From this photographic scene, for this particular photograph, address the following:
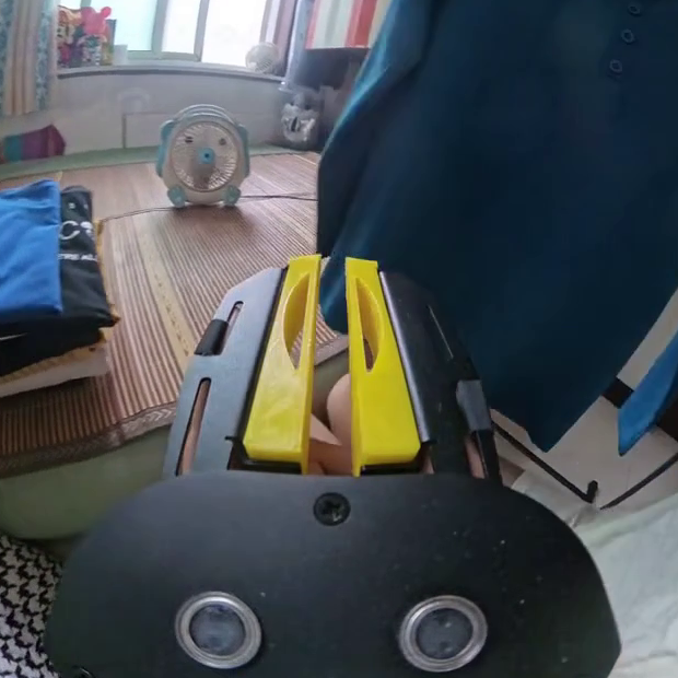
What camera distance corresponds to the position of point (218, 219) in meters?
0.918

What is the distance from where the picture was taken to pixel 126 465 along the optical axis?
14.92 inches

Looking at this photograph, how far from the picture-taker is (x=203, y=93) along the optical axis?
1520mm

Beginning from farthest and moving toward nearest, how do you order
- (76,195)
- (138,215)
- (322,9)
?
(322,9) → (138,215) → (76,195)

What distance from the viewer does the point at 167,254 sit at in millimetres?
714

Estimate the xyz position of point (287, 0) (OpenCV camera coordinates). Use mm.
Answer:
(-425, -2619, 1426)

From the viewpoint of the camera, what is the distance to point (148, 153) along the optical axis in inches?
54.63

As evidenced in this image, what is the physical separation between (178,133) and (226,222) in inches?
14.14

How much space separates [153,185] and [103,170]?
466 millimetres

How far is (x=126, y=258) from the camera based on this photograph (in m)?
0.653

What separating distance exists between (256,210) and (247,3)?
7.203 ft

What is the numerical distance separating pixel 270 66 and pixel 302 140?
2.291 feet

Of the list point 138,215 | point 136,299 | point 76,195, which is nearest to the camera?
point 76,195

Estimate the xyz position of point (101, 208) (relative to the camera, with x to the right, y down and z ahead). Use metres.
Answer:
(-0.848, -0.416, 0.823)

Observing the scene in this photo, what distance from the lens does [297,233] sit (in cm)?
94.1

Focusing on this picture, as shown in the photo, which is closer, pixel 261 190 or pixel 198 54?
pixel 261 190

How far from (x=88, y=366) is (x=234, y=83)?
87.56 inches

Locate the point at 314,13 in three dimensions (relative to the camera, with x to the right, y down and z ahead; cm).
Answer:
(-15.5, -197.0, 118.8)

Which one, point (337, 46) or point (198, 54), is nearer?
point (337, 46)

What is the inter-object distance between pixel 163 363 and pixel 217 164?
772 mm

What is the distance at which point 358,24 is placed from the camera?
1.010 meters

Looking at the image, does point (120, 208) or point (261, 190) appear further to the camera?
point (261, 190)

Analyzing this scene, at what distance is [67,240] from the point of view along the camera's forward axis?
358 mm
